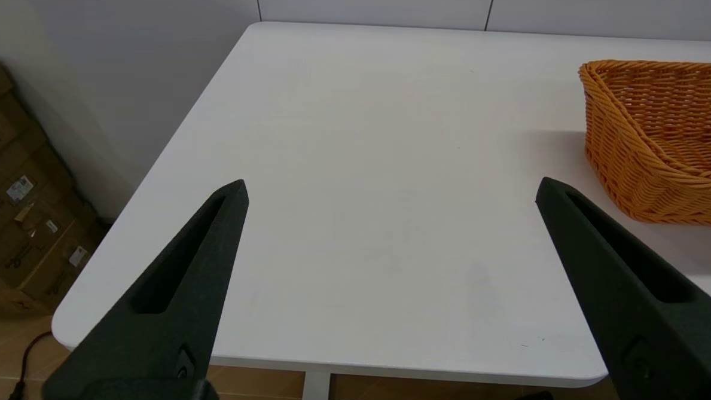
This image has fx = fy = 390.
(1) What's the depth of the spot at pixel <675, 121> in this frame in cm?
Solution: approximately 43.6 centimeters
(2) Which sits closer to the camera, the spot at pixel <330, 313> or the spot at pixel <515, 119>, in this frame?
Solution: the spot at pixel <330, 313>
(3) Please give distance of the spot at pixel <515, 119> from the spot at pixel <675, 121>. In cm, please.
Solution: approximately 17.8 centimeters
